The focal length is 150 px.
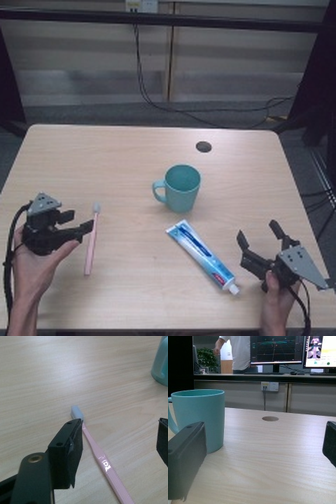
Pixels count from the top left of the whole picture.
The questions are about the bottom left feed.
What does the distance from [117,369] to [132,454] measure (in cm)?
18.0

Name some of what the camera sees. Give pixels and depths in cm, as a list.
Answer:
- toothbrush (102, 463): 18.1 cm

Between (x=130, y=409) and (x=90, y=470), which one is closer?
(x=90, y=470)

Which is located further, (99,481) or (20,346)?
(20,346)

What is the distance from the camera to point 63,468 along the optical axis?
0.072m

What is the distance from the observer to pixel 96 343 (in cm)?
35.1

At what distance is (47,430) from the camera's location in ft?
0.681

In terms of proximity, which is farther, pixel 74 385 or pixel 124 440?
pixel 74 385

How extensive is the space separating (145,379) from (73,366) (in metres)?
0.142

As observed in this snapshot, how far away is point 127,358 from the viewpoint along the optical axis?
32.2 cm

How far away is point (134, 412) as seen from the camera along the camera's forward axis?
23.2cm

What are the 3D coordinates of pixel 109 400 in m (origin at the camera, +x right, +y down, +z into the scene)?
(0.042, -0.031, 0.244)

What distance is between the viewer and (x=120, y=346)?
353 millimetres

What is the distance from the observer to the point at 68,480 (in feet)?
0.240

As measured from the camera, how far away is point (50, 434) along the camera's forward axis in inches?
8.04

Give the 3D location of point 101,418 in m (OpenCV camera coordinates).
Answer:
(0.026, -0.002, 0.222)

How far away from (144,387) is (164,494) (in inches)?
7.19

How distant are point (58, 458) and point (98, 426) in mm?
147
